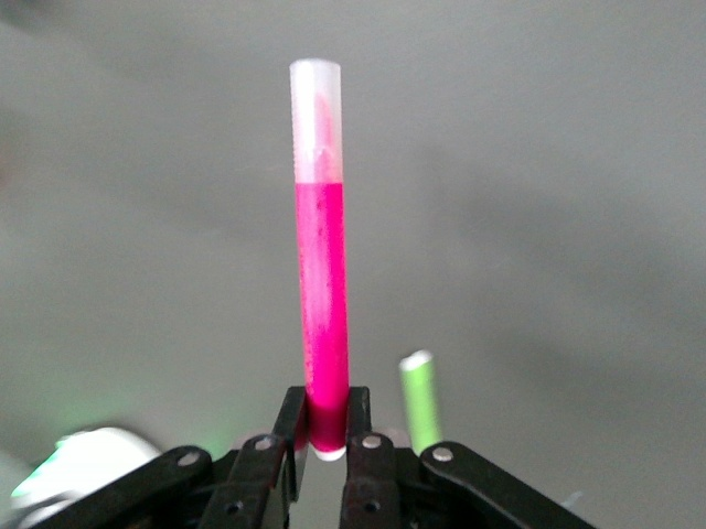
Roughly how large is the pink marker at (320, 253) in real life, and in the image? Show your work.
Physical size ~ 13.0 cm
Opposite edges: (314, 59), (327, 459)
Size in pixels = sqrt((327 - 314)**2 + (459 - 59)**2) = 400 px
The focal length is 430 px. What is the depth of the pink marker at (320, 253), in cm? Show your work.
Distance = focal length * physical size / size in pixels = 430 * 13.0 / 400 = 14.0 cm
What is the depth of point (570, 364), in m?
0.334
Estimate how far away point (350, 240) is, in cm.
34.8
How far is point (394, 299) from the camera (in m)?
0.358
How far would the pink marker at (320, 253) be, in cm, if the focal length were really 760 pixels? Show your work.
Distance = focal length * physical size / size in pixels = 760 * 13.0 / 400 = 24.7 cm
